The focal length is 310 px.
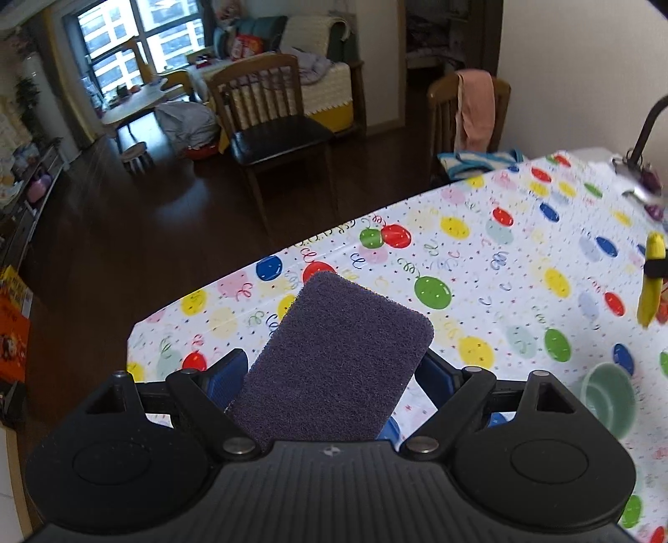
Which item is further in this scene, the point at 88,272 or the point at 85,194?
the point at 85,194

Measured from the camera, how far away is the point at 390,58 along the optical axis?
5.322 feet

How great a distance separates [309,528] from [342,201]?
162.3 cm

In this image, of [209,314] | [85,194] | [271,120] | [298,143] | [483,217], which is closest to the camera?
[209,314]

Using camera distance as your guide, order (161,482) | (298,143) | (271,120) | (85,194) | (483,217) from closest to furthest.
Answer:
(161,482) → (483,217) → (298,143) → (271,120) → (85,194)

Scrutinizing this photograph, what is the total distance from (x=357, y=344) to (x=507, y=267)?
35.2cm

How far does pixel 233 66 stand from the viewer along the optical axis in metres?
1.166

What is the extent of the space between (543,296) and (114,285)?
1.829 metres

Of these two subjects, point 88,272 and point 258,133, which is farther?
point 88,272

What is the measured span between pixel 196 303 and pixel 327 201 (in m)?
1.272

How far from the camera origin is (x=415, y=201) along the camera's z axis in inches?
18.82

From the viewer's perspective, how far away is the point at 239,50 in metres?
2.332

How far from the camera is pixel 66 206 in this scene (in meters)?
2.100

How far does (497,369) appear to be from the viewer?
0.306m

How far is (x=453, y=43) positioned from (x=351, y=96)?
172.4 centimetres

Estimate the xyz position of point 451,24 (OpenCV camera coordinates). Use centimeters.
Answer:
(119.6, -250.3, 215.2)

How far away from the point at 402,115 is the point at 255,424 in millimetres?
2315

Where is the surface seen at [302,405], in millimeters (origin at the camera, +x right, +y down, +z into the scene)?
(-11, 51, 119)

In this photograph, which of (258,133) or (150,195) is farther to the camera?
(150,195)

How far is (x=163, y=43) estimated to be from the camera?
2.879 meters

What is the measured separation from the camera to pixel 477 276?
0.383 metres

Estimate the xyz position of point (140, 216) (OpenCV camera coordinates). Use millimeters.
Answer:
(-1253, -407, 1774)

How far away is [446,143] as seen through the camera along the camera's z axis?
3.156 feet
